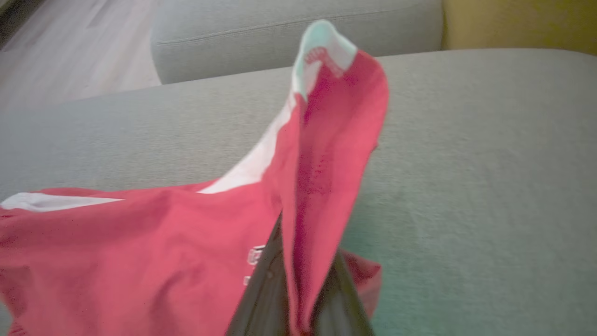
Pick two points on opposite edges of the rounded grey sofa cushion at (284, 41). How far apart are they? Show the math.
Actual size ≈ 53.6 cm
Opposite edges: (151, 41), (440, 41)
Size in the image = 440 − 151 = 289 px
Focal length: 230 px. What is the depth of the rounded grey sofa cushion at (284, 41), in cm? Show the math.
Depth = focal length × actual size / size in the image = 230 × 53.6 / 289 = 42.7 cm
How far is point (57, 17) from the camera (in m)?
1.437
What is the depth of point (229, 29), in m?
0.396
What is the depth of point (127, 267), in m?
0.161
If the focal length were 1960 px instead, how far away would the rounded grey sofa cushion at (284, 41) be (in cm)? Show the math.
Depth = focal length × actual size / size in the image = 1960 × 53.6 / 289 = 363.5 cm
